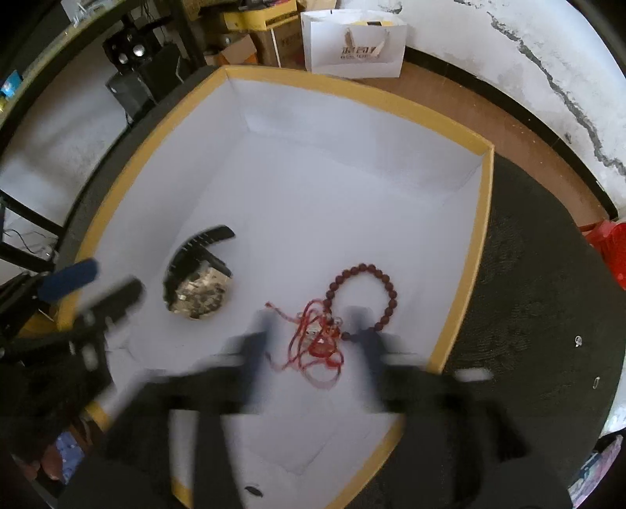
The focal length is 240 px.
Operator: Which has the larger depth value, the surface at (439, 435) or the surface at (184, 321)?
Robot: surface at (184, 321)
Operator: How far off is the surface at (289, 291) from whoever took this picture (inches)? Number only.
Robot: 8.3
Operator: How much distance separates the camera from the surface at (428, 283) (inches)? Number only.
Robot: 6.8
